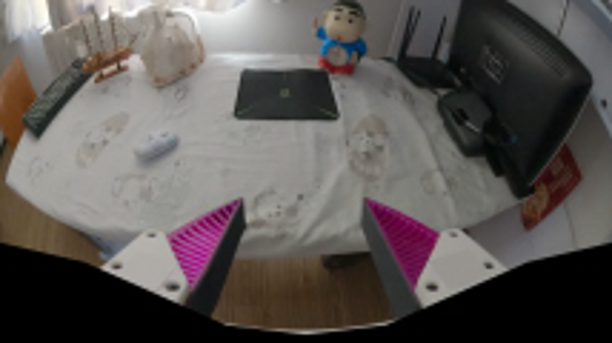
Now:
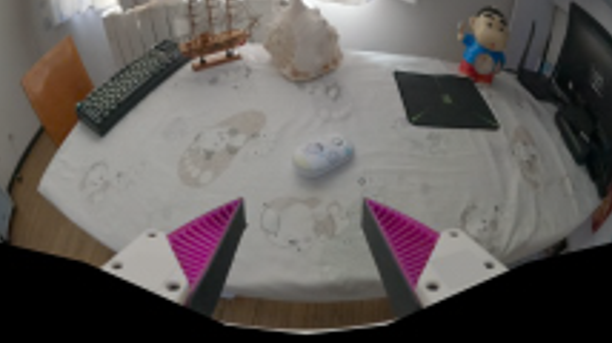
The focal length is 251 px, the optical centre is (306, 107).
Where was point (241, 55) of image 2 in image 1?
[128, 67]
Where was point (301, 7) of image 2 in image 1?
[160, 25]
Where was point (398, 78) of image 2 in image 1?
[244, 76]
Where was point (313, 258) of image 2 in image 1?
[135, 214]
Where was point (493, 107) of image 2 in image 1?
[339, 98]
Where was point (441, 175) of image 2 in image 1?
[246, 162]
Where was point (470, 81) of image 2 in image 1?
[325, 73]
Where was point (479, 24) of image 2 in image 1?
[329, 17]
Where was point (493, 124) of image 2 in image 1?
[331, 115]
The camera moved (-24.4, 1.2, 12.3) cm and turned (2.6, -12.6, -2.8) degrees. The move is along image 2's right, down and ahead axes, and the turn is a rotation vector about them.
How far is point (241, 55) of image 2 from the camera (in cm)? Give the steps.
In image 1: (128, 67)
Lens distortion: too large to triangulate
Depth by eye ≈ 64.7 cm
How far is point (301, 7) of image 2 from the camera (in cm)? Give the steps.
In image 1: (160, 25)
Lens distortion: too large to triangulate
Depth by eye ≈ 53.2 cm
